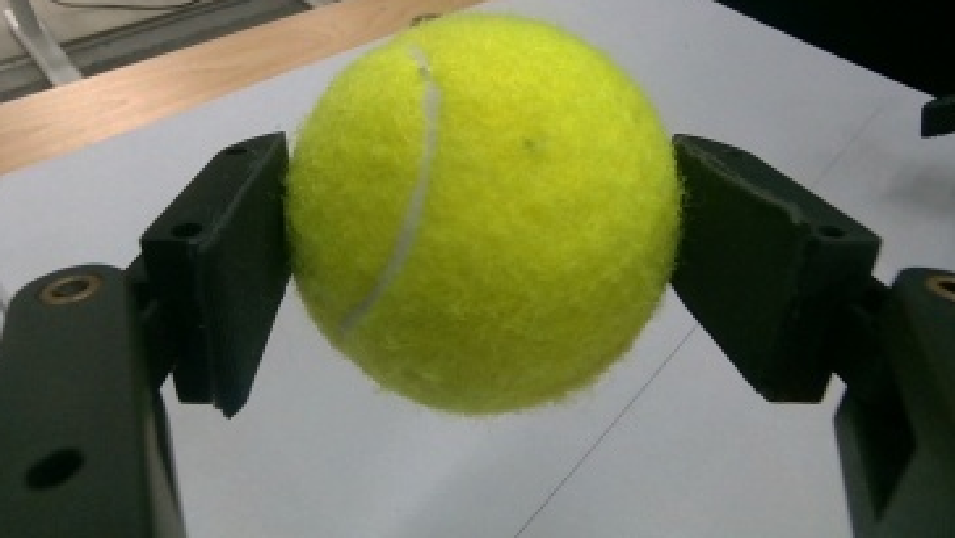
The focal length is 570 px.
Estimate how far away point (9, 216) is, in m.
0.28
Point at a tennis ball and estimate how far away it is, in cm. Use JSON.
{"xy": [484, 182], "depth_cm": 6.4}
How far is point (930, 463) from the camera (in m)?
0.06
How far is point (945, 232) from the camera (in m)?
0.36
